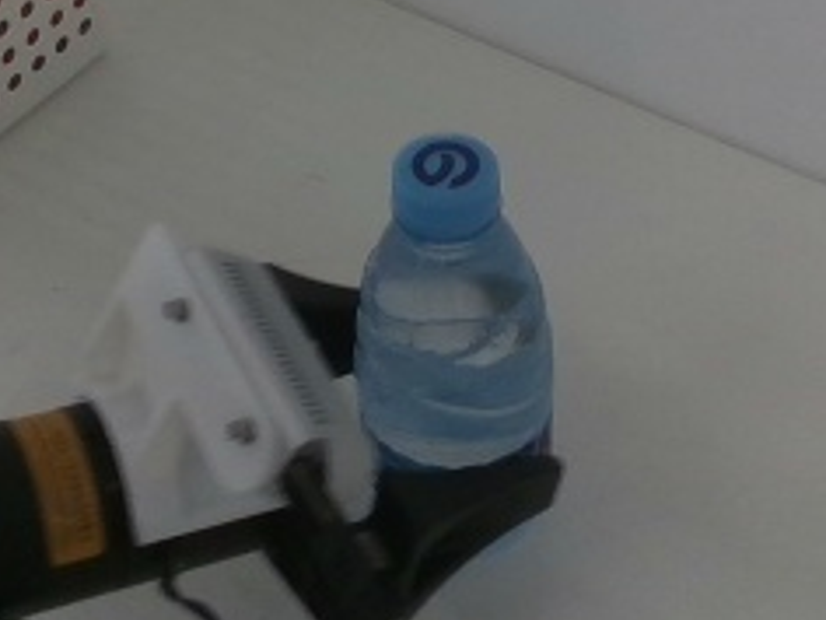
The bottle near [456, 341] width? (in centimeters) The bottle near [456, 341]: about 5.4 centimeters.
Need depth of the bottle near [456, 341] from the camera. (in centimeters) Maybe 46.3 centimeters.
